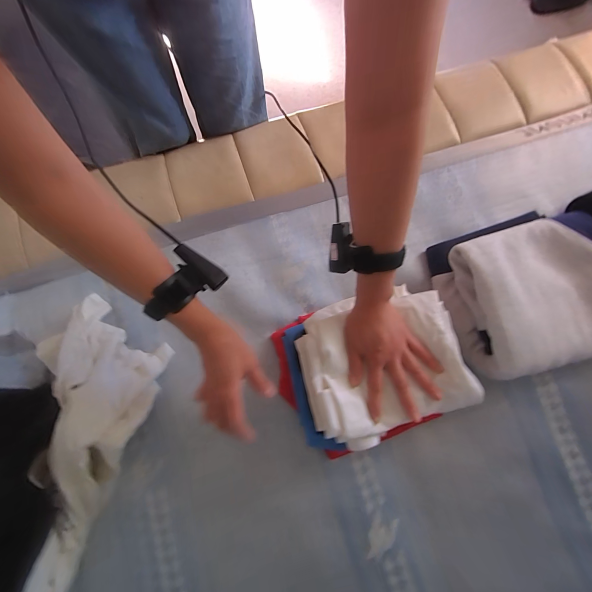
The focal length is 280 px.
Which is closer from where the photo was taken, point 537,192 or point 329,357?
point 329,357

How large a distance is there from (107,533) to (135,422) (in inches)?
7.38

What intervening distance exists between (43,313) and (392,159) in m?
0.645

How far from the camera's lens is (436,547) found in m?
0.452

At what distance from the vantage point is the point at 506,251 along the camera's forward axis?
0.445m

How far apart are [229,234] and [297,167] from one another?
0.225 metres

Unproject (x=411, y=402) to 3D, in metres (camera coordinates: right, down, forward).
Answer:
(0.163, 0.151, 0.396)

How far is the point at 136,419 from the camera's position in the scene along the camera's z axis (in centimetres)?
42.9

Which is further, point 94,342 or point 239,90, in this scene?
point 239,90

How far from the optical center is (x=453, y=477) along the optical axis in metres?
0.472

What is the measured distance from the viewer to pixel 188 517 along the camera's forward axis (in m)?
0.455

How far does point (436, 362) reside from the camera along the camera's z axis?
1.336ft

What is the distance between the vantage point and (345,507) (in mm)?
459

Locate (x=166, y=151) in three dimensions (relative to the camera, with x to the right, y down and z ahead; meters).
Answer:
(-0.289, -0.321, 0.625)

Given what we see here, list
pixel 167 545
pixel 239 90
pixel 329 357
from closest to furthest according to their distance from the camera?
pixel 329 357
pixel 167 545
pixel 239 90

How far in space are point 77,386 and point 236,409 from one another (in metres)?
0.270

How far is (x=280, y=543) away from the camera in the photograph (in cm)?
44.2

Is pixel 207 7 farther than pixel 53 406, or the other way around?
pixel 53 406

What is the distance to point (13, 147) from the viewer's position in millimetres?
221

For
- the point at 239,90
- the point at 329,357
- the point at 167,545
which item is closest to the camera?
the point at 329,357

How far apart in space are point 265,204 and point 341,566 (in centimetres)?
65.7

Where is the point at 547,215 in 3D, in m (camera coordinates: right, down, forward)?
(0.476, -0.152, 0.532)

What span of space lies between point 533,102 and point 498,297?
1.807ft
